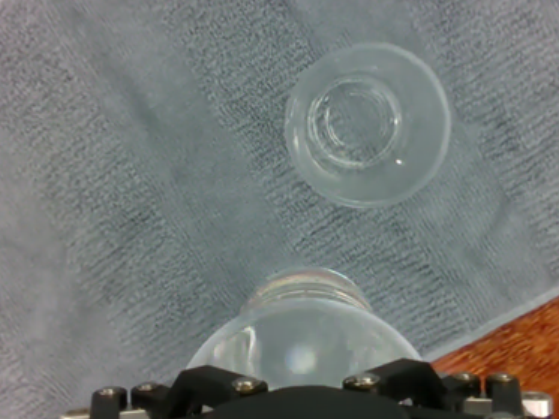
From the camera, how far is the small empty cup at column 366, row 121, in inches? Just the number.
15.6

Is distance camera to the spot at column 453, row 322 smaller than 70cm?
Yes.

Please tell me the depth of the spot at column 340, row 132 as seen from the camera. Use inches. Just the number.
15.7

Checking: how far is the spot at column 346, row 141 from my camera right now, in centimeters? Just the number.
39.8

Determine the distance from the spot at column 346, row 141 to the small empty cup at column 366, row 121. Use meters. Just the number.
0.016

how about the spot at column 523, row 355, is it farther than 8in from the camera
Yes.

